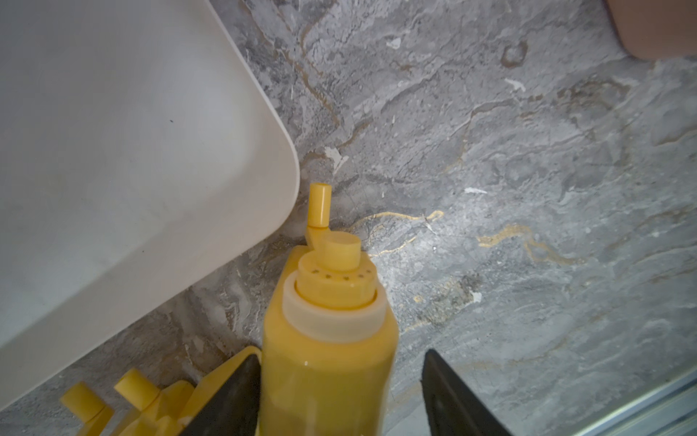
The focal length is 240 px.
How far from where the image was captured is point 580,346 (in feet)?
0.575

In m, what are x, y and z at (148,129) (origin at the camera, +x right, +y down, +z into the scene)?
(-0.097, -0.044, 0.121)

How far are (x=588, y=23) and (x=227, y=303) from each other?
0.242 meters

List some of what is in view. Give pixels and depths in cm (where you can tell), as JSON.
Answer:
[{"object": "desk", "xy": [528, 188], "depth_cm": 14.4}, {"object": "white storage box", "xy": [261, 124]}, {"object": "yellow sharpener", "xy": [328, 325]}]

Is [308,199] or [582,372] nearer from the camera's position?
[308,199]

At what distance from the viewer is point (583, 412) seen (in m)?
0.192

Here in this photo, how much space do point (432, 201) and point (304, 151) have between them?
77 millimetres

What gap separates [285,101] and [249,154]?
0.032 metres

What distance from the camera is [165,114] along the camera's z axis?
12.0cm

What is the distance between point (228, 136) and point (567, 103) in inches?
7.21

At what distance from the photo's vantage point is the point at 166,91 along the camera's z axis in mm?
118

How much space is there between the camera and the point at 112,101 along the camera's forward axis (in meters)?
0.117

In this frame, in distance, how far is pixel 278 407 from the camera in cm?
7.1

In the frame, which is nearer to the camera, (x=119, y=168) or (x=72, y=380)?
(x=119, y=168)

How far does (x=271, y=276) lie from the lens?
0.484 ft

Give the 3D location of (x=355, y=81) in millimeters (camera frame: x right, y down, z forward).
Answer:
(7, -67, 124)

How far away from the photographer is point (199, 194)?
0.132 m

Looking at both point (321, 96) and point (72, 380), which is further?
point (72, 380)
